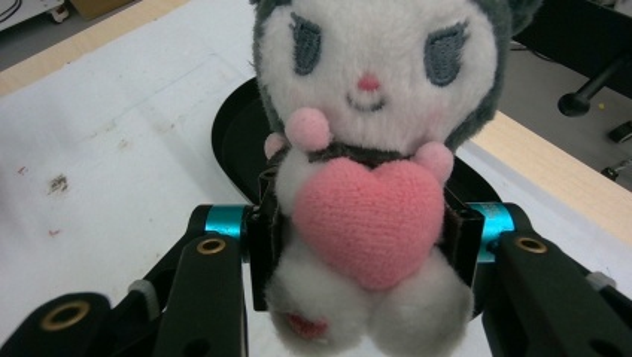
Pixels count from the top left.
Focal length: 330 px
the point at 388,327 / the plush at 365,185 distance (inches)	1.2
the plush at 365,185 depth (from camera) (inches)	2.6
the point at 388,327 or the point at 112,153 farther away	point at 112,153
